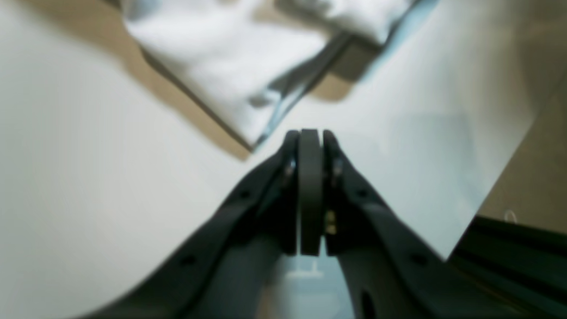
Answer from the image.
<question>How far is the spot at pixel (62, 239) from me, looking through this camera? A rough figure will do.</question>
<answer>0.15m</answer>
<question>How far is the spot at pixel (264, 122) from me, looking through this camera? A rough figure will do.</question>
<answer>0.15m</answer>
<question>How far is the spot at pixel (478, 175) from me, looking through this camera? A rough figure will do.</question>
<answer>0.16m</answer>
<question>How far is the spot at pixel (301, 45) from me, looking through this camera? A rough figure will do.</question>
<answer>0.14m</answer>
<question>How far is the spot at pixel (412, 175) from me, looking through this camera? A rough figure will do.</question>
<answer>0.16m</answer>
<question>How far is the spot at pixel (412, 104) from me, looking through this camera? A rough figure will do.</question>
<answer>0.16m</answer>
